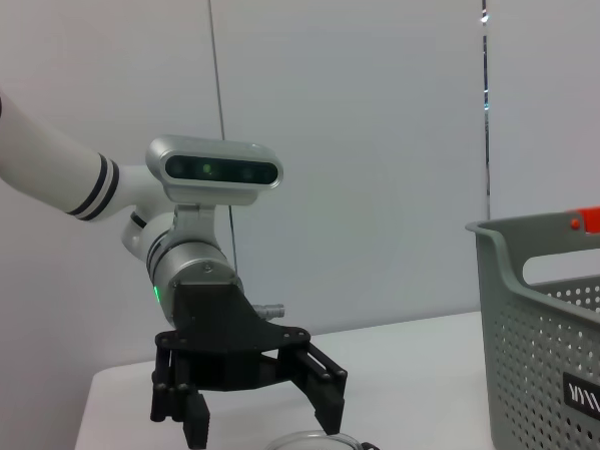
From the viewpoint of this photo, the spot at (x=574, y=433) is 40 cm away.
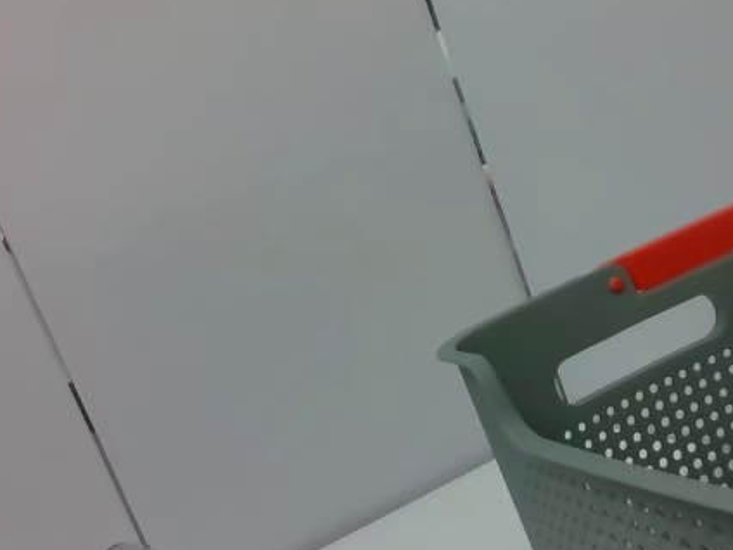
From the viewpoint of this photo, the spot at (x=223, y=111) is 86 cm away.
